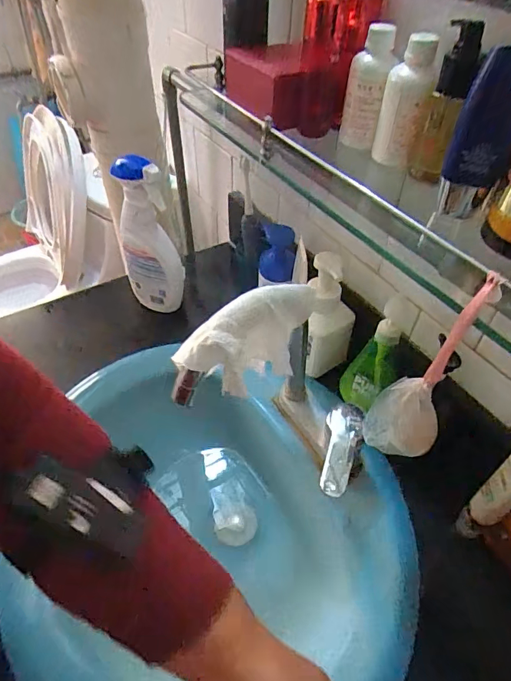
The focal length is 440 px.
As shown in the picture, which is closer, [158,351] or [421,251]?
[421,251]

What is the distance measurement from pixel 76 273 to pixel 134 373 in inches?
29.19

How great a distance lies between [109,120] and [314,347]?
1.905 feet

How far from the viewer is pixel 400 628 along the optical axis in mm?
415

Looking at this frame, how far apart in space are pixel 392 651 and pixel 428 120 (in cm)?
48.3

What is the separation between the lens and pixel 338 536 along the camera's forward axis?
509mm

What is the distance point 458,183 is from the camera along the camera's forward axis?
1.125 ft

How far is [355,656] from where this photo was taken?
42.8 cm

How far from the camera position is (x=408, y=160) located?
0.409 meters

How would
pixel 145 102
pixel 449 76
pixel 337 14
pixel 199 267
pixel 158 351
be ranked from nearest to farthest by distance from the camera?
1. pixel 449 76
2. pixel 337 14
3. pixel 158 351
4. pixel 145 102
5. pixel 199 267

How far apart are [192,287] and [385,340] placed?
447 mm

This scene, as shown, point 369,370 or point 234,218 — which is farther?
point 234,218

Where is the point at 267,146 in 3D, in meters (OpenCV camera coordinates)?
(0.012, -0.186, 0.419)

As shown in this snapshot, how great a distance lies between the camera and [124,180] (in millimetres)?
561

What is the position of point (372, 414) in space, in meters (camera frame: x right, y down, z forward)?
(0.101, 0.064, 0.378)

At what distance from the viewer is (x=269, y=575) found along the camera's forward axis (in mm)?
582

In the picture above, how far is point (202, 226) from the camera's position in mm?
998

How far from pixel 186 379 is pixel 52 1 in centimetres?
124.2

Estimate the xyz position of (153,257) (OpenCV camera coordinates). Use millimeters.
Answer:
(-150, -122, 644)

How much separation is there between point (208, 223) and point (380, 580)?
0.772m

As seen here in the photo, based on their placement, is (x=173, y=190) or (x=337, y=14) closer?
(x=337, y=14)

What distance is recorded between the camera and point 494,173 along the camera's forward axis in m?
0.334

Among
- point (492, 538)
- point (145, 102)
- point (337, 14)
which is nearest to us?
point (337, 14)
